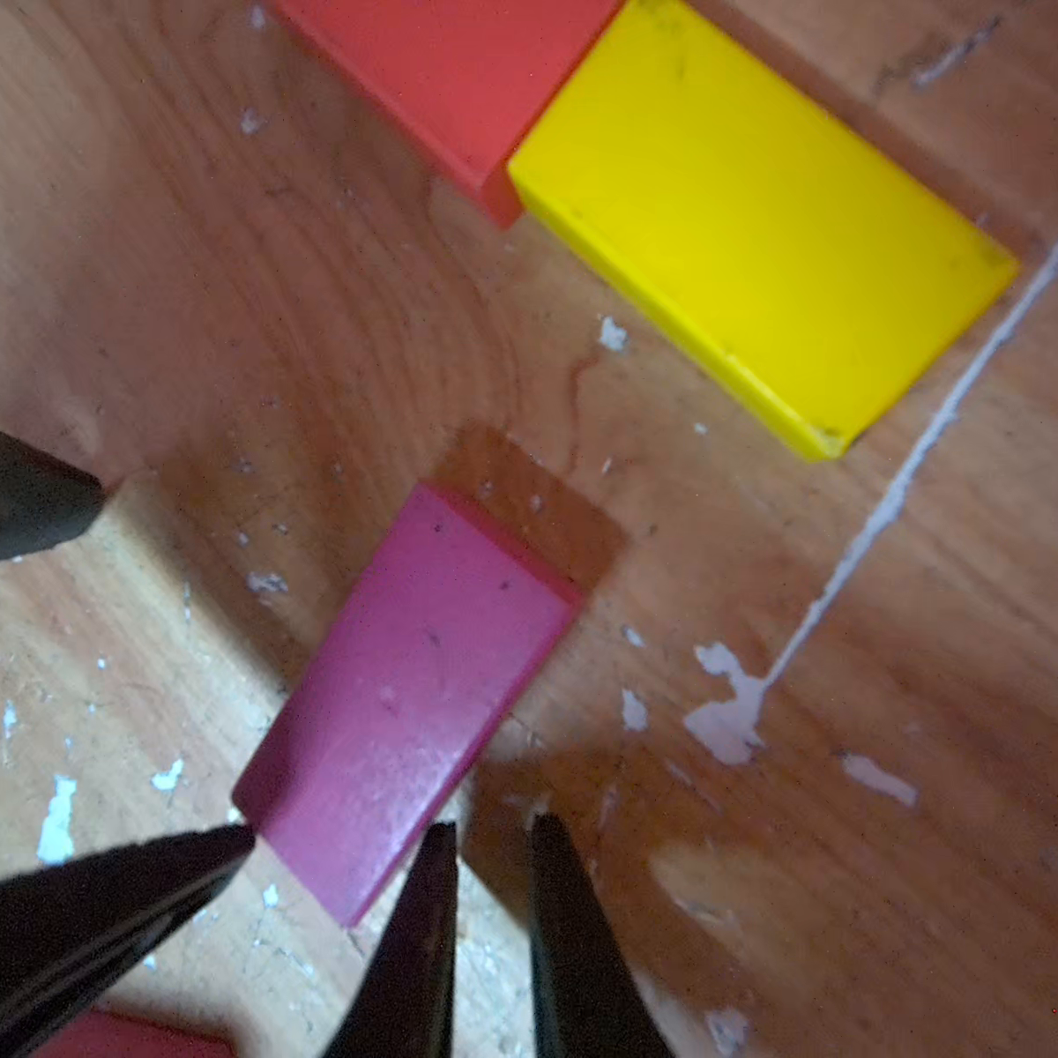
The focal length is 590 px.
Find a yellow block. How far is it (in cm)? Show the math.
Position in the image: (810, 273)
Endpoints: (563, 89), (924, 368)
Span in the image = √((924 − 563)² + (368 − 89)²) = 456 px
True span ≈ 5.9 cm
Distance = focal length × true span ÷ span in the image = 590 × 5.9 ÷ 456 = 7.6 cm
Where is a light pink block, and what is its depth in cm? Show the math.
Position in the image: (452, 622)
Endpoints: (318, 651), (471, 759)
Span in the image = √((471 − 318)² + (759 − 651)²) = 187 px
True span ≈ 2.8 cm
Distance = focal length × true span ÷ span in the image = 590 × 2.8 ÷ 187 = 8.8 cm
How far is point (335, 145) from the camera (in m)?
0.112
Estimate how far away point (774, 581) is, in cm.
9.0
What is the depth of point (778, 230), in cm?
7.6
